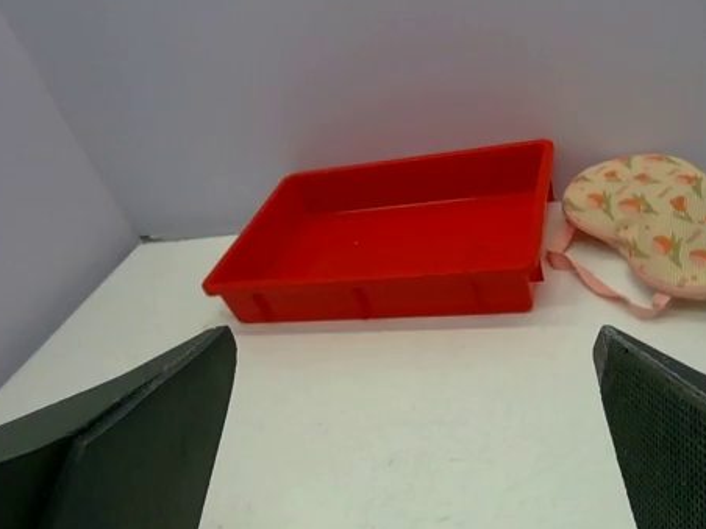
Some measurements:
Input: From where the camera is, is the point at (235, 186) the more distant one compared to the point at (216, 46)?
Output: Yes
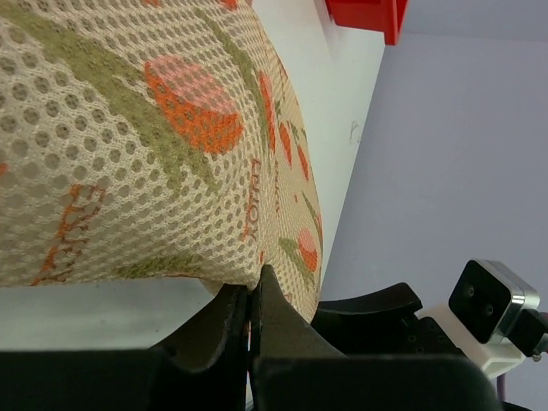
Input: From where the camera is, is the point at (107, 101) the more distant one compared to the point at (338, 221)?
Output: No
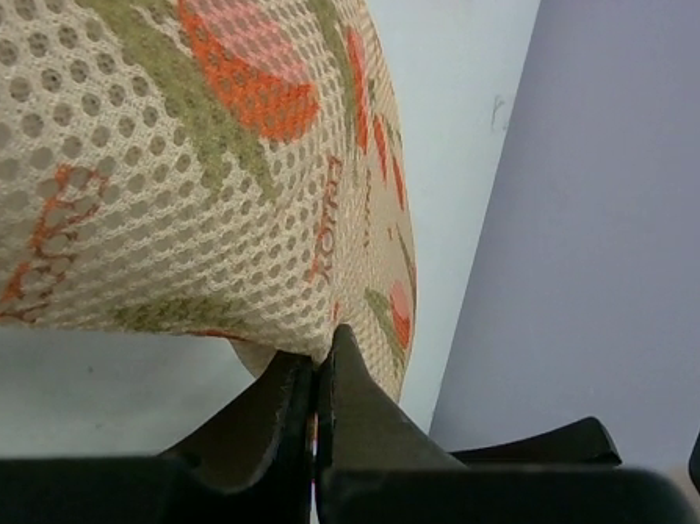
Input: From where the camera is, is the point at (285, 282) the more distant one compared to the point at (411, 8)?
Output: No
